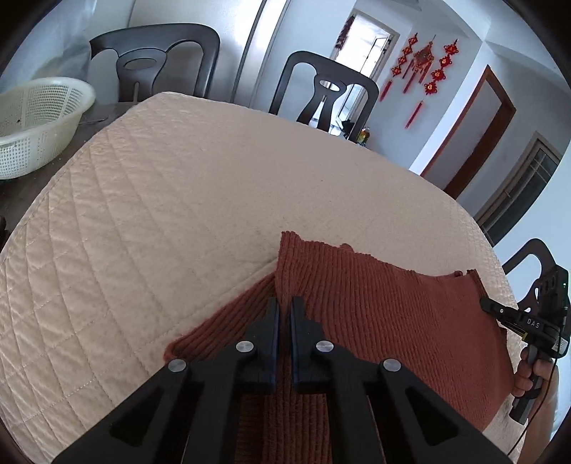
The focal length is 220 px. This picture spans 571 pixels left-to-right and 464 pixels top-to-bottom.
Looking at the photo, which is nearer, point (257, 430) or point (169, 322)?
point (257, 430)

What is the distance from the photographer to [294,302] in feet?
0.374

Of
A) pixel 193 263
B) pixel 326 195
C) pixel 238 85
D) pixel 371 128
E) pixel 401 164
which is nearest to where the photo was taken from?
pixel 193 263

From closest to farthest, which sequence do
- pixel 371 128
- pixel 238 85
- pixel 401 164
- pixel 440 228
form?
1. pixel 440 228
2. pixel 238 85
3. pixel 401 164
4. pixel 371 128

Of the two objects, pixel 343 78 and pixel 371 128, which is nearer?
pixel 343 78

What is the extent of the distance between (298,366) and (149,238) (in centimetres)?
12.6

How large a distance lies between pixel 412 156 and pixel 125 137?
9.331ft

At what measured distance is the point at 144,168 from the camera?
6.78 inches

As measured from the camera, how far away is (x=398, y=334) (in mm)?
137

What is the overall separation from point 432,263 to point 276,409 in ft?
0.808

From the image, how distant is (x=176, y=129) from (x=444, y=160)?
335.5 centimetres

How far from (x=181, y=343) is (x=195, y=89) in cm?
56.6

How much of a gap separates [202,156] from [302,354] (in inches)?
8.31

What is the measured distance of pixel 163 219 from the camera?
0.147 metres

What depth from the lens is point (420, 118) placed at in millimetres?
2012

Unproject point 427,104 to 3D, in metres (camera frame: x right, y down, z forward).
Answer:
(1.806, -1.740, 1.864)

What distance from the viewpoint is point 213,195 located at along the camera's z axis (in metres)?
0.179

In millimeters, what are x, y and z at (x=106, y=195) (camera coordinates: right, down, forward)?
(-149, -42, 140)

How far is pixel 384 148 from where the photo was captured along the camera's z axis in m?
2.720

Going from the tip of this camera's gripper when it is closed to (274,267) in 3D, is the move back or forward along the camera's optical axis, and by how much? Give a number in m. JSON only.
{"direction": "forward", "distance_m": 0.023}

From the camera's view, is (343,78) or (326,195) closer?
(326,195)

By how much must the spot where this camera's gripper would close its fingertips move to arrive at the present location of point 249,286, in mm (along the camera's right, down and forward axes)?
(-20, -8, 8)

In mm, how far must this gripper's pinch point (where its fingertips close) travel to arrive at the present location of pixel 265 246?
48

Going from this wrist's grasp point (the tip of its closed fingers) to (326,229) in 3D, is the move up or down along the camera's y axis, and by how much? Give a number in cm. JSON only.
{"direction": "up", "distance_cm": 4.9}

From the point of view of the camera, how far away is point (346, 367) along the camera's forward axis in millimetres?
65

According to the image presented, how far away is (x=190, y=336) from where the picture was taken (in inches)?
3.98

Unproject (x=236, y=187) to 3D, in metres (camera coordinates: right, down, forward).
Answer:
(-0.041, -0.053, 0.195)
